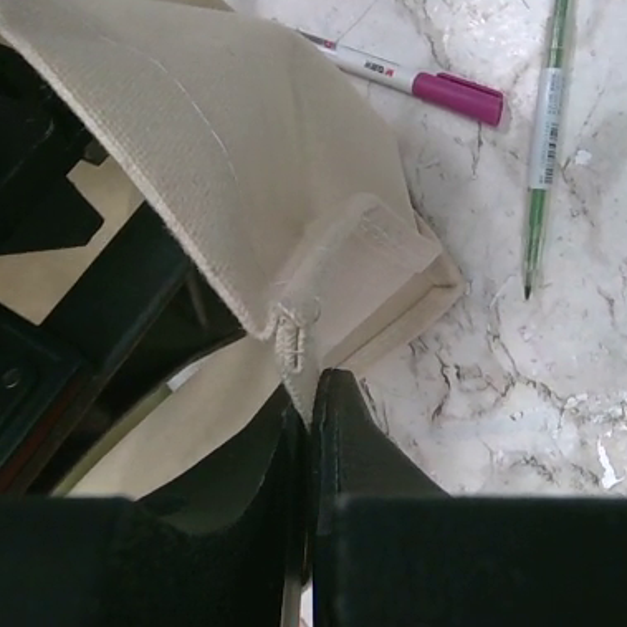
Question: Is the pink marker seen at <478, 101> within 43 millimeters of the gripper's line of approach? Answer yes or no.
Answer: No.

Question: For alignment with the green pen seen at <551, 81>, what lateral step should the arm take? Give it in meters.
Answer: right 0.090

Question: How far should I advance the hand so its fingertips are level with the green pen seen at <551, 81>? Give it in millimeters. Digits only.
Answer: 154

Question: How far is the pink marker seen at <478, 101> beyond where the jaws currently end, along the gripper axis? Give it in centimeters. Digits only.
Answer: 16.0

